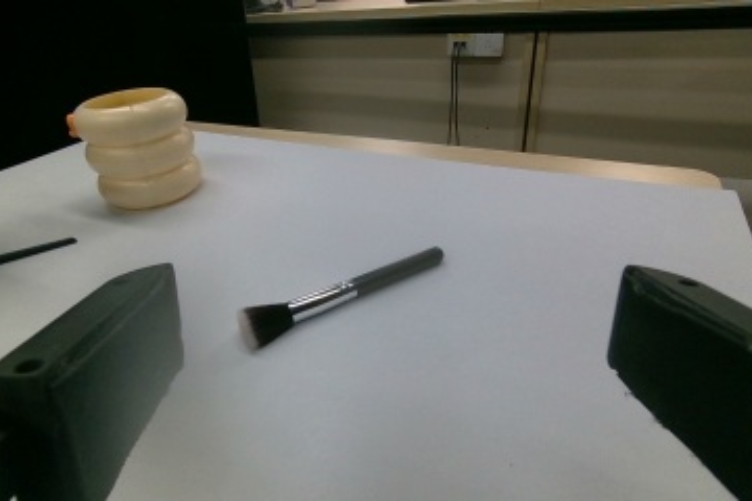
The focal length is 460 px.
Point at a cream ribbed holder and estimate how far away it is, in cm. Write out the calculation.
Location: (128, 122)
Edge pixels: (87, 161), (191, 135)
Apparent size = √((191 - 87)² + (161 - 135)²) = 107 px
Actual size ≈ 9.7 cm
Depth = focal length · actual size / apparent size = 460 · 9.7 / 107 = 41.7 cm
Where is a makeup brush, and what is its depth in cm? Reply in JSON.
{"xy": [268, 320], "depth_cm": 26.6}
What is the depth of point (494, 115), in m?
1.495
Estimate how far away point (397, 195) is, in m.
0.425
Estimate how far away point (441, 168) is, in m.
0.475
